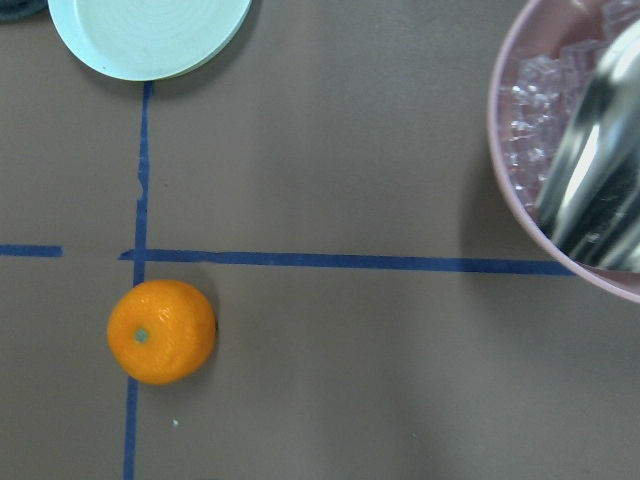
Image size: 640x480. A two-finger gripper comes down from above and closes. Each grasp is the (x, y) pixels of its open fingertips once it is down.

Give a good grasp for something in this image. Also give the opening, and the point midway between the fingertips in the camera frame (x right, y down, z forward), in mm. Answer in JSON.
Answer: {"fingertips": [[155, 270], [184, 386]], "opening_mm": 90, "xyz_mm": [-115, 68, 349]}

